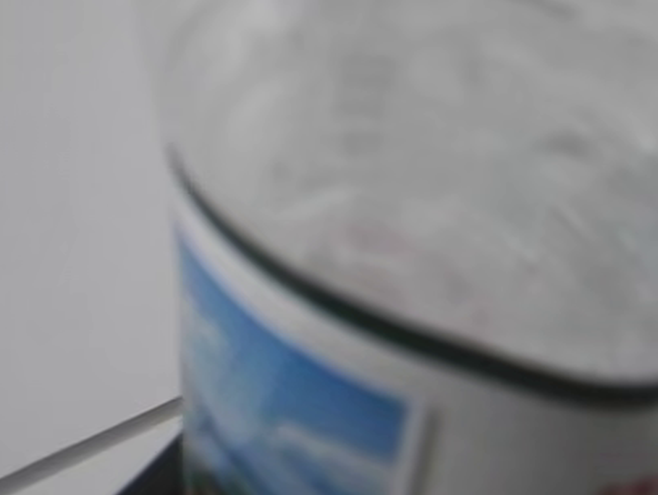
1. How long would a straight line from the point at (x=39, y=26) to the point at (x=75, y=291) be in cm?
10.0
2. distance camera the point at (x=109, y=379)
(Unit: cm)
32.4
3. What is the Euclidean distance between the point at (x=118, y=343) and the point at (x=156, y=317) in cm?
1.8
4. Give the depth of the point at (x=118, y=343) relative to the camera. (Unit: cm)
32.5
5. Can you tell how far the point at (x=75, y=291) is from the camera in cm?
31.6
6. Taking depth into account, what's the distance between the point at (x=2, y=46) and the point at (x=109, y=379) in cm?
13.1
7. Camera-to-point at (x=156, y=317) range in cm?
33.3
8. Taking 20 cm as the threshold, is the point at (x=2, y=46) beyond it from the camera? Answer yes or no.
yes
